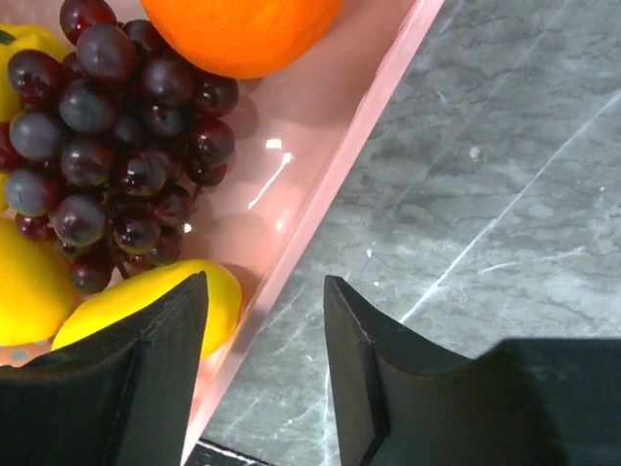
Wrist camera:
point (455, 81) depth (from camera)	18.8 cm
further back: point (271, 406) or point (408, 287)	point (271, 406)
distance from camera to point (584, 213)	19.7 cm
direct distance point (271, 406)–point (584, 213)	20.0 cm
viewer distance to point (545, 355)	3.5 cm
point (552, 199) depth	19.7 cm
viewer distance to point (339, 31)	18.6 cm
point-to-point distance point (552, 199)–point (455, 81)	7.0 cm
